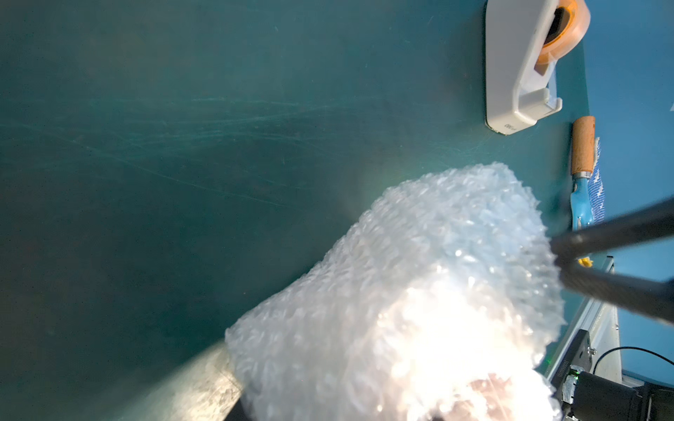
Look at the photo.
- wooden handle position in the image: column 581, row 146
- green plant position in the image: not found
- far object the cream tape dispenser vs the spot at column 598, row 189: the spot at column 598, row 189
